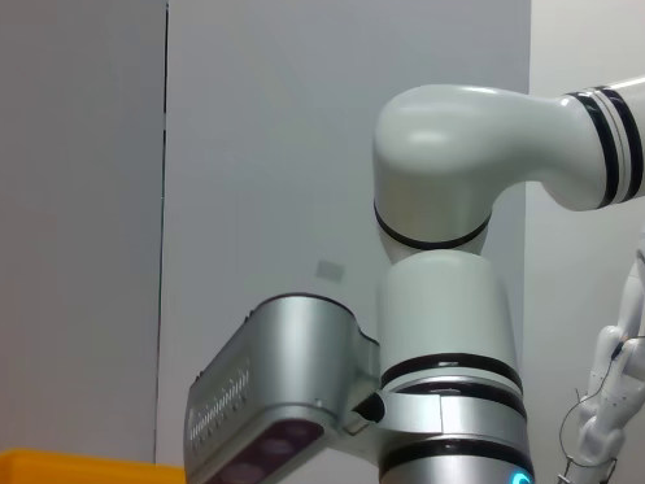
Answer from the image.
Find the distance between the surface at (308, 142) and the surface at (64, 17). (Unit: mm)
roughly 283 mm
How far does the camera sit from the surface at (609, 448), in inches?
roughly 74 in
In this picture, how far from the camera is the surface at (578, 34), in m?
roughly 2.49 m
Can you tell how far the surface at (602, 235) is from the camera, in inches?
roughly 99 in
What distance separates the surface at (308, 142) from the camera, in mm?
roughly 869 mm
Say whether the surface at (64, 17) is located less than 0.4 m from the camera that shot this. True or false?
false
